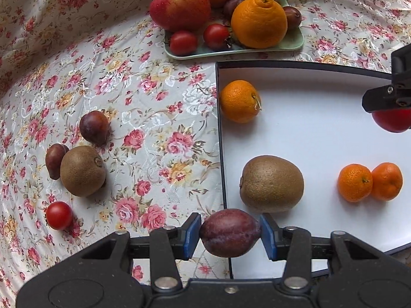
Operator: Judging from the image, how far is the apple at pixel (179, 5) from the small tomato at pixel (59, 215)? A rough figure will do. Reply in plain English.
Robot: ~0.27 metres
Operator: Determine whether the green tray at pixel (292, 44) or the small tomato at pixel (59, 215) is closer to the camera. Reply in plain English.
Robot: I'd say the small tomato.
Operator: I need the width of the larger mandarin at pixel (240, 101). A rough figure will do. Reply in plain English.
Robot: 0.04 metres wide.
